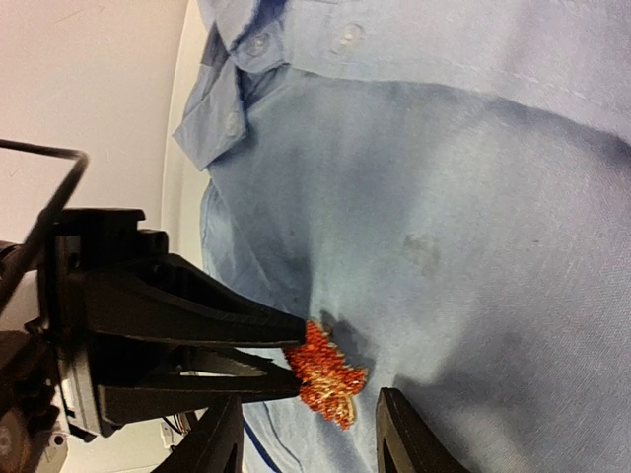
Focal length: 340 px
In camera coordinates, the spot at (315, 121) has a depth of 0.111 metres.
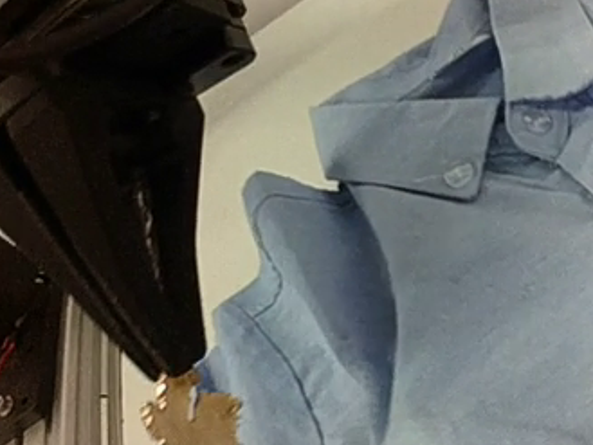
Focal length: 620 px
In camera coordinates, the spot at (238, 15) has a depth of 0.176 metres.
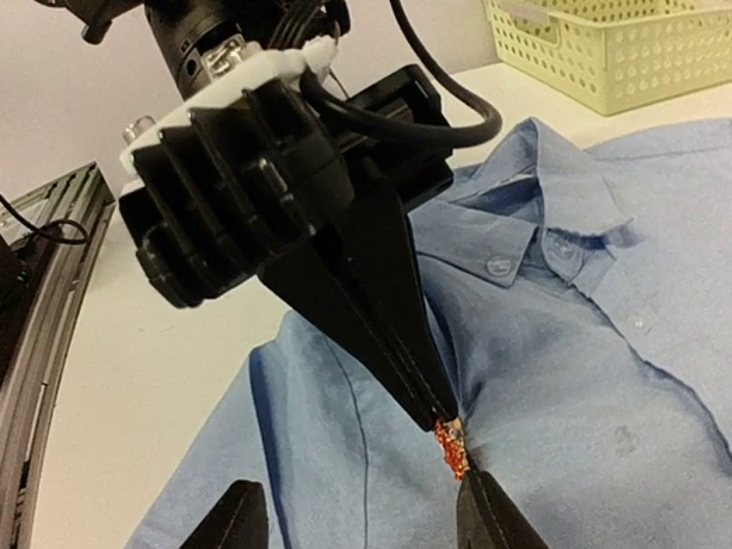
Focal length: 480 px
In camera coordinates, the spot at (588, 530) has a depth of 0.139 metres.
